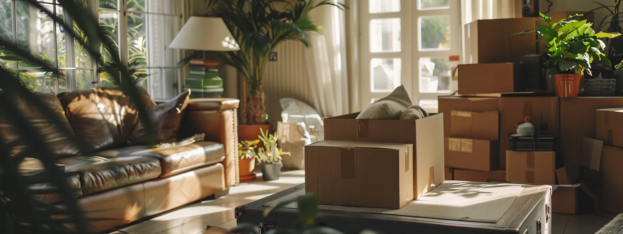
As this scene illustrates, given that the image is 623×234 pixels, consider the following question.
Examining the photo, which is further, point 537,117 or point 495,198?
point 537,117

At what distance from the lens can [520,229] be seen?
1338 millimetres

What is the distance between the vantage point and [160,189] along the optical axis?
10.8 ft

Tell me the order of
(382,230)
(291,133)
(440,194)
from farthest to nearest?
(291,133)
(440,194)
(382,230)

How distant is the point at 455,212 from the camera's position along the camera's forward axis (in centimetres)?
151

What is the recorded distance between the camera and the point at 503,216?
4.75 feet

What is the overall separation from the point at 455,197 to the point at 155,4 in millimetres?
4220

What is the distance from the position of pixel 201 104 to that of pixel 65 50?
3.35m

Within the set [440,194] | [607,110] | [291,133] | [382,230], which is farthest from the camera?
[291,133]

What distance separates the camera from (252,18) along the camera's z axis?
532 cm

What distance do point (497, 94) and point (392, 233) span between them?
7.83 ft

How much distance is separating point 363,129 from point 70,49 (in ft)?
4.59

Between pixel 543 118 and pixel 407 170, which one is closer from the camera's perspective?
pixel 407 170

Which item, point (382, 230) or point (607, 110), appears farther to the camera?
point (607, 110)

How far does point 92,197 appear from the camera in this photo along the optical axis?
2.10 metres

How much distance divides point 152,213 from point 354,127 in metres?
1.94

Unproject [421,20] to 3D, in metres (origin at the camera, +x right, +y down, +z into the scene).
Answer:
(1.13, -0.99, 5.40)

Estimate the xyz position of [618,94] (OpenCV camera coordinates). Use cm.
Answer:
(205, -15, 351)

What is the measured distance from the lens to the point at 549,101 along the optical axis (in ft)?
11.2

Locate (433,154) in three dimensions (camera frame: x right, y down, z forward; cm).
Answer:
(43, 13, 187)

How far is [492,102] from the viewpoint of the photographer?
11.6 feet

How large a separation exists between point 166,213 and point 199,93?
1.55 meters

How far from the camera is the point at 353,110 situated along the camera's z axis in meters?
5.73
